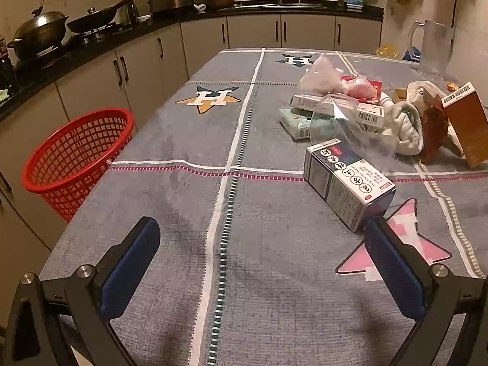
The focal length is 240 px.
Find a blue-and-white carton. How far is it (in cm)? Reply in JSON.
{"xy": [347, 183], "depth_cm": 16.5}
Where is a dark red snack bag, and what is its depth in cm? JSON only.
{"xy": [433, 127], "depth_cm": 22.0}
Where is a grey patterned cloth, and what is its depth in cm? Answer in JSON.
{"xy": [194, 201], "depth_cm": 19.6}
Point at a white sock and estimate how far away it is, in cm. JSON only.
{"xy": [405, 125], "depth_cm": 22.4}
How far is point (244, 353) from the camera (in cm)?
9.6
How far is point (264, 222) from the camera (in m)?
0.180
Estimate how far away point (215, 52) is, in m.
1.605
